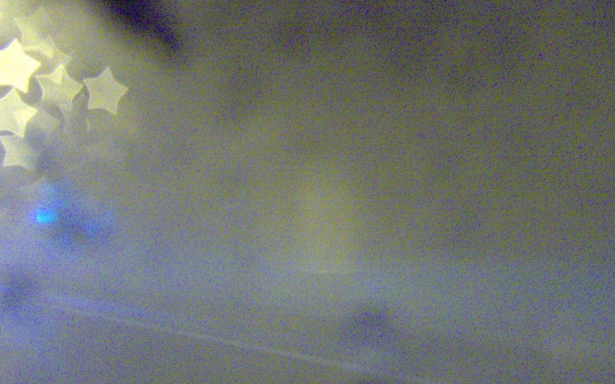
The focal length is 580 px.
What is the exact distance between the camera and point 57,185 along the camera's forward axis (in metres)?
12.4

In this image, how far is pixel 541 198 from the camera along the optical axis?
6.16m

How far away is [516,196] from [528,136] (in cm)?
63

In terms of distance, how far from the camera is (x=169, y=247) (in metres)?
9.78

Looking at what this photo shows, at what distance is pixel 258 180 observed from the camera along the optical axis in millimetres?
8675

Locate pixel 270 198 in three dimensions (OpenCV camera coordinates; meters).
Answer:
(-0.54, 0.09, 8.50)

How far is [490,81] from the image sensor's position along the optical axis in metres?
6.46

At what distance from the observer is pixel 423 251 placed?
6.92 m

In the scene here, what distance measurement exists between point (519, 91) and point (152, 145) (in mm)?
6362

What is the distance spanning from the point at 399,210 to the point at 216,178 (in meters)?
3.32

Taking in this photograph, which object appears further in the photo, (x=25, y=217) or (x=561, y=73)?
(x=25, y=217)

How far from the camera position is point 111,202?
436 inches

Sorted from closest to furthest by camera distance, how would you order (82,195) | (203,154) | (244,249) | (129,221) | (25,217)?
(244,249), (203,154), (129,221), (82,195), (25,217)

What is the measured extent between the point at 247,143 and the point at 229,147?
1.42 feet

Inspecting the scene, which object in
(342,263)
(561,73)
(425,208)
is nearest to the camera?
(561,73)

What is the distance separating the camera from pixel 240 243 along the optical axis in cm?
891

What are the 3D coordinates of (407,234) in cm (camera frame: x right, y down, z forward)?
(120, 50, 705)

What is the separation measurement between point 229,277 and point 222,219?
95 centimetres

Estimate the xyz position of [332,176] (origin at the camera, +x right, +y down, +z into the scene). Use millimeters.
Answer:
(333, -206, 7917)

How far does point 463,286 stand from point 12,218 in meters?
11.4

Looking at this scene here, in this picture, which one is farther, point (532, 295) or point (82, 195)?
point (82, 195)

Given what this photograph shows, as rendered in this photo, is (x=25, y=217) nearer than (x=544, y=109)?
No

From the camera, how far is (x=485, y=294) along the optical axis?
6.37 m
